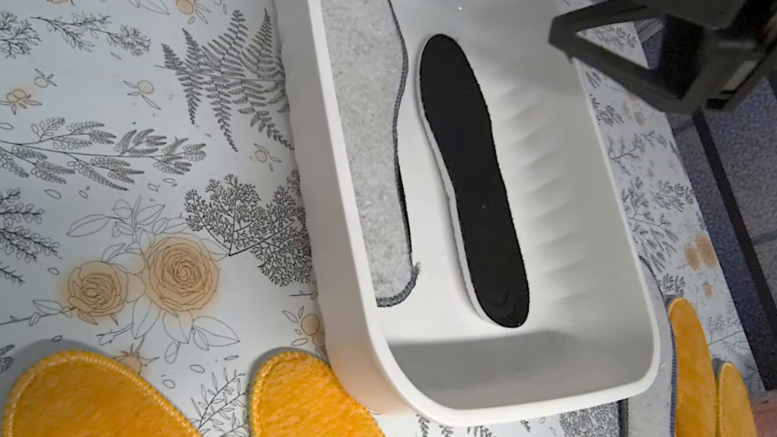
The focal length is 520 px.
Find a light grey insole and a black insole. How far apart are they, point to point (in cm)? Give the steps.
Light grey insole: at (362, 30), depth ≈ 36.9 cm
Black insole: at (454, 106), depth ≈ 40.9 cm
Difference across the image ≈ 8.5 cm
Depth difference = 40.9 − 36.9 = 4.0 cm
Straight-line distance = √(difference across the image² + depth difference²) = √(8.5² + 4.0²) = 9.4 cm
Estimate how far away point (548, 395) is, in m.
0.299
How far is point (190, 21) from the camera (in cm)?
32.0
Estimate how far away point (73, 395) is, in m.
0.221
